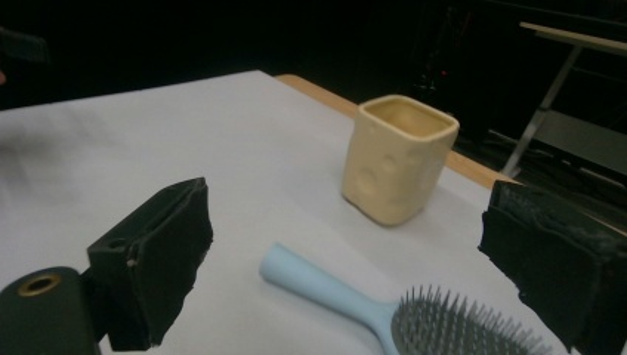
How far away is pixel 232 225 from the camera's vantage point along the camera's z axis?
12.55 inches

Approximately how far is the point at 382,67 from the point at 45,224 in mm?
1528

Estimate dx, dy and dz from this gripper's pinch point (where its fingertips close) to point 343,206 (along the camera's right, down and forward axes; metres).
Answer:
(0.026, 0.027, 0.251)

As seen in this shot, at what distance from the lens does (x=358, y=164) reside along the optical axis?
331mm

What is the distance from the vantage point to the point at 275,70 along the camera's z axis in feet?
5.116

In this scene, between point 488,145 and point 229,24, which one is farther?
point 488,145

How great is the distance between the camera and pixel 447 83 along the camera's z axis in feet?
6.476

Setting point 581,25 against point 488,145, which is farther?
point 488,145

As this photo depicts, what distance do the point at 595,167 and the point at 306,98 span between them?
1.916m

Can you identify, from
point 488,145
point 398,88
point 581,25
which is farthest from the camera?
point 488,145

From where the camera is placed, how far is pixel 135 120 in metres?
0.461

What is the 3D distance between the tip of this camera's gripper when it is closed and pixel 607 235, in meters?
0.070

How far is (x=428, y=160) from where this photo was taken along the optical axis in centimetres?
29.7

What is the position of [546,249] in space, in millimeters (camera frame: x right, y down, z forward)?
(51, 16, 70)

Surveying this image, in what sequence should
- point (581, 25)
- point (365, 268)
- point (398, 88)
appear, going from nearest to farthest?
point (365, 268) < point (581, 25) < point (398, 88)

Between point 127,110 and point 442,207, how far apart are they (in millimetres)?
467

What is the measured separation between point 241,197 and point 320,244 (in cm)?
10.5

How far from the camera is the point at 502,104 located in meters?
1.702

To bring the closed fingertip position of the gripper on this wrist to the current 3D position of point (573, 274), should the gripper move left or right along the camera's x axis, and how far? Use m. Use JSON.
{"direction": "right", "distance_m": 0.044}

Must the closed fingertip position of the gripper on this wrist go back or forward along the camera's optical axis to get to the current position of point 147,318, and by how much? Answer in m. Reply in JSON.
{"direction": "back", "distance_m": 0.049}

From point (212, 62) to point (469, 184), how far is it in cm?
112.2

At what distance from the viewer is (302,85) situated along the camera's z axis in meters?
0.707

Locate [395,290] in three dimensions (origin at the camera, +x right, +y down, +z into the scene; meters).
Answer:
(0.072, 0.099, 0.280)

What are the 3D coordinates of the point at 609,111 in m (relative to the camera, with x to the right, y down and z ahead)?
(1.362, -0.300, 1.466)

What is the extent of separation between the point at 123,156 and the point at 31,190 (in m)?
0.094

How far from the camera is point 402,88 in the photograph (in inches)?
62.59

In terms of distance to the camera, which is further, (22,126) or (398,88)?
(398,88)
